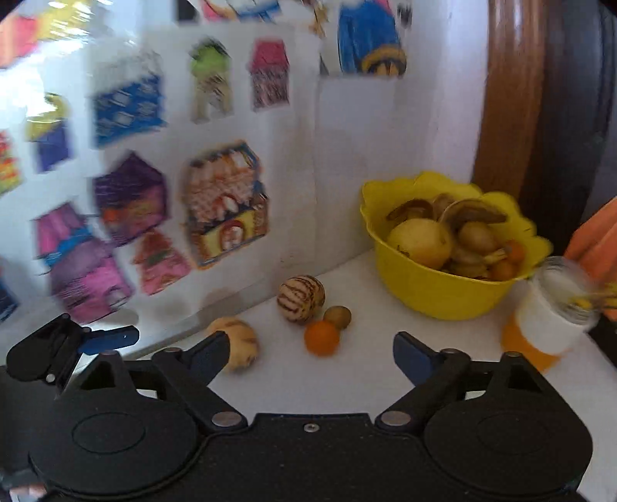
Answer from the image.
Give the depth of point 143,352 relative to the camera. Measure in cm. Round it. 26 centimeters.
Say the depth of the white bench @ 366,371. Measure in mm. 259 millimeters.
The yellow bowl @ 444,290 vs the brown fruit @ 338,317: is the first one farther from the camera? No.
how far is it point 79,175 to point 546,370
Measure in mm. 469 millimeters.
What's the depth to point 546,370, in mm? 225 millimeters.
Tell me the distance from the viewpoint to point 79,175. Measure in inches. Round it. 6 inches.
